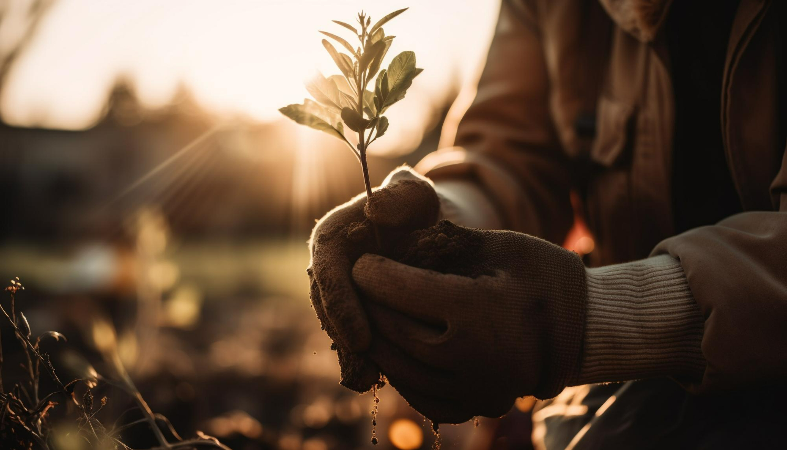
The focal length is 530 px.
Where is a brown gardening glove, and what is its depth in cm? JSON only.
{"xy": [474, 318], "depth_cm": 34.1}
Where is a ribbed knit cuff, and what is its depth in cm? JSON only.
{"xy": [641, 324], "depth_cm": 38.7}
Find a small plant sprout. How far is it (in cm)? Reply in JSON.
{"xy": [352, 88], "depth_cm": 34.4}
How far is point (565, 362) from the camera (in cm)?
36.8
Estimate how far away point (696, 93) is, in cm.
53.0
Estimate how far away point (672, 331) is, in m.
0.386
